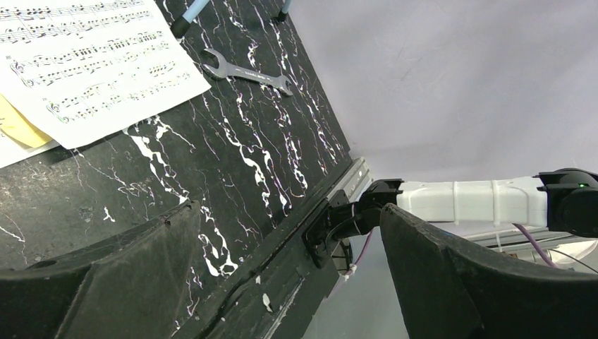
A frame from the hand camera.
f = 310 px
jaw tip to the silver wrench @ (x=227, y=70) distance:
0.38 m.
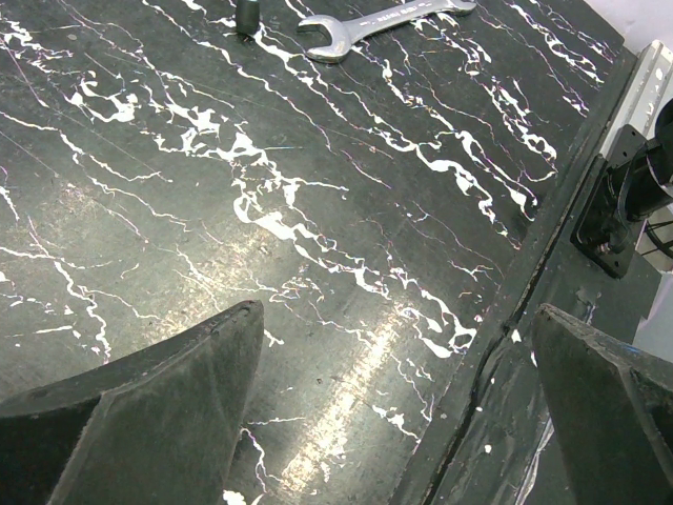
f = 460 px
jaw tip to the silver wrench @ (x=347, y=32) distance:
0.36 m.
